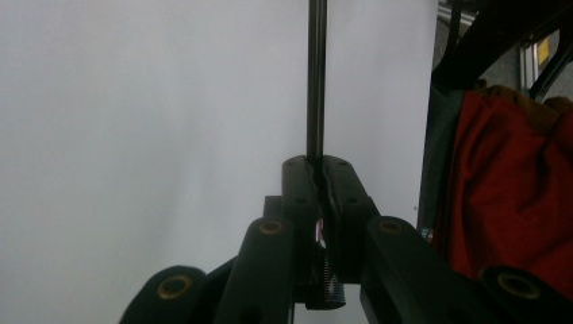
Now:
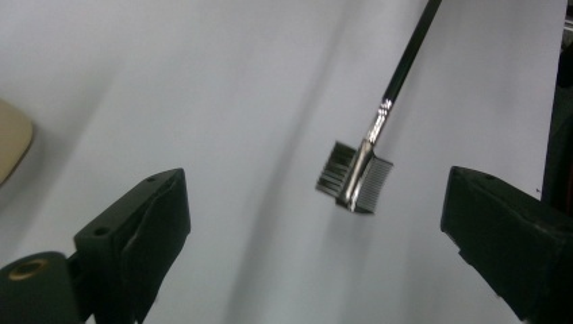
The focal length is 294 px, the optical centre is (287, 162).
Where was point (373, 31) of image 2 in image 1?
[267, 62]
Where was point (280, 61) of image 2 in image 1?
[171, 99]
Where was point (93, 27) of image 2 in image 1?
out of view
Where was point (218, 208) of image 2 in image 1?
[111, 270]
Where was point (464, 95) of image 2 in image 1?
[354, 123]
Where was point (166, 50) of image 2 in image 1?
[33, 93]
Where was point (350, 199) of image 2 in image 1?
hidden
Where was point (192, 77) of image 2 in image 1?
[69, 124]
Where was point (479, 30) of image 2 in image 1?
[365, 57]
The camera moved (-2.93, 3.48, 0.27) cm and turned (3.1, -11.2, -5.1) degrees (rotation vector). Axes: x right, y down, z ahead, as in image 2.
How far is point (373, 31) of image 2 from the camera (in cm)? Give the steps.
In image 1: (267, 62)
Lens distortion: small
Without the rotation = (267, 62) rotated by (-3.1, 11.2, 5.1) degrees = (333, 80)
Disparity in y = 80 − 31 = 49 px
Pixels from centre = 80 − 162 = -82 px
Depth = (focal length × move down − pixels from centre × move ahead) ÷ disparity = (294 × 3.48 − (-82) × 0.27) ÷ 49 = (1023.12 − (-22.14)) ÷ 49 = 1045.26 ÷ 49 = 21.3 cm
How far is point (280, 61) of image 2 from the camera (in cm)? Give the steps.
In image 1: (171, 99)
Lens distortion: small
Without the rotation = (171, 99) rotated by (-3.1, 11.2, 5.1) degrees = (239, 111)
Disparity in y = 111 − 61 = 50 px
Pixels from centre = 111 − 162 = -51 px
Depth = (focal length × move down − pixels from centre × move ahead) ÷ disparity = (294 × 3.48 − (-51) × 0.27) ÷ 50 = (1023.12 − (-13.77)) ÷ 50 = 1036.89 ÷ 50 = 20.7 cm
